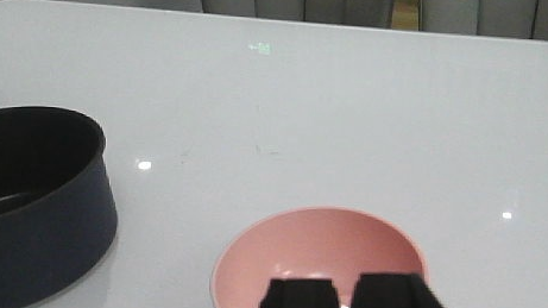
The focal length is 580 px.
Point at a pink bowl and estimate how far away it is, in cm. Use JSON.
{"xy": [333, 244], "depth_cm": 42.2}
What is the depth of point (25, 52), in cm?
84.8
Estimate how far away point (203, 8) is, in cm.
139.8
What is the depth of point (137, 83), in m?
0.752
